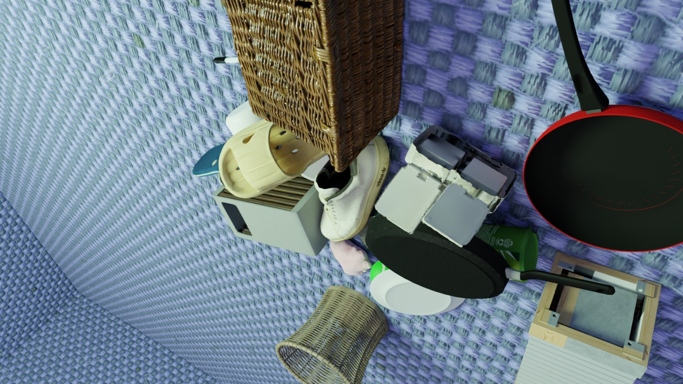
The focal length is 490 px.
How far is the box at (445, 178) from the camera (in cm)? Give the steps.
Edges: (407, 150), (499, 204)
Actual size ≈ 14.4 cm
Size in the image = sqrt((499 - 407)^2 + (204 - 150)^2) = 107 px
Depth = focal length * actual size / size in the image = 490 * 14.4 / 107 = 65.9 cm
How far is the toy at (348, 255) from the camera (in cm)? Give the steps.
Edges: (340, 241), (362, 274)
Actual size ≈ 8.4 cm
Size in the image = sqrt((362 - 340)^2 + (274 - 241)^2) = 40 px
Depth = focal length * actual size / size in the image = 490 * 8.4 / 40 = 102.9 cm
